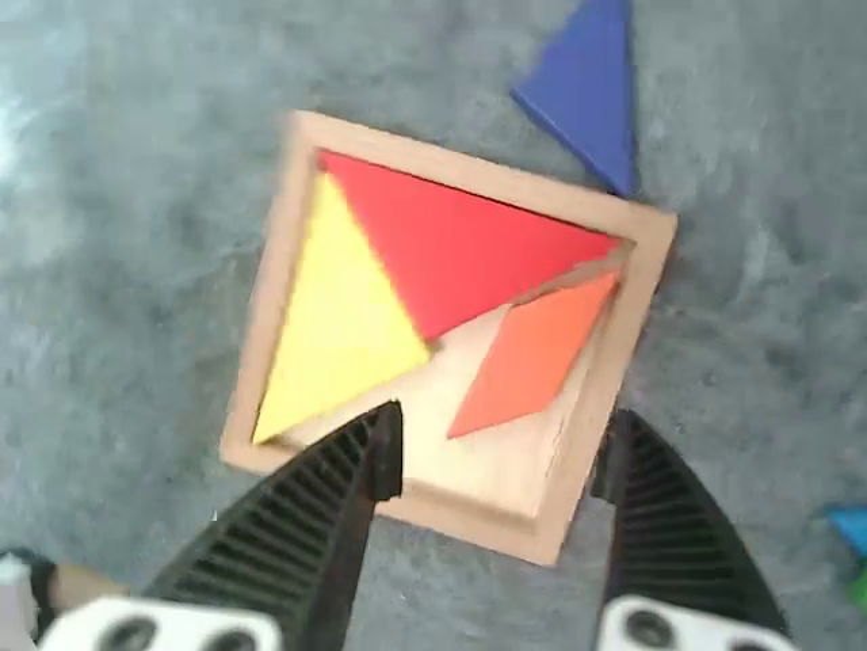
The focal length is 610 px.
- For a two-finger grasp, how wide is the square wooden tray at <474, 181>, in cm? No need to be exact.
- about 12 centimetres
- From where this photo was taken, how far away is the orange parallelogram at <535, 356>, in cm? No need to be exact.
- about 19 centimetres
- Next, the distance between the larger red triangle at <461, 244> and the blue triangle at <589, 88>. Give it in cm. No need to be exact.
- about 6 centimetres
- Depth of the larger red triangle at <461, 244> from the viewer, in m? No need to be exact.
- about 0.19 metres
